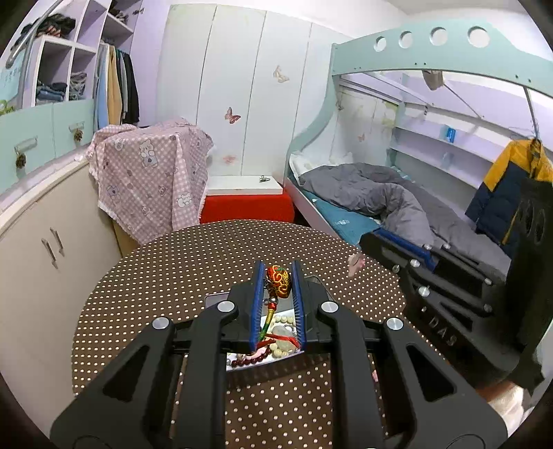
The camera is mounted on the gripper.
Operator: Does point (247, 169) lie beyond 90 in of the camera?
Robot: no
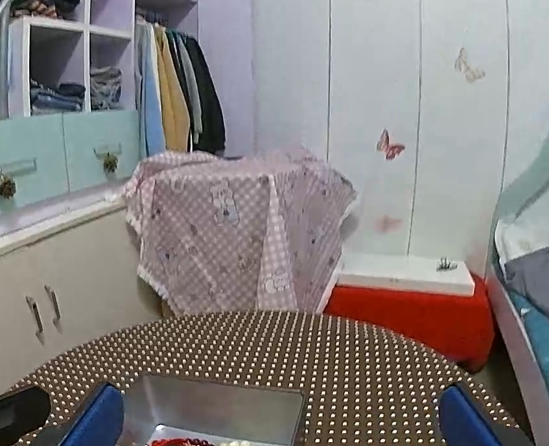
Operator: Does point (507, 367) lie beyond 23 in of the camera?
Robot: yes
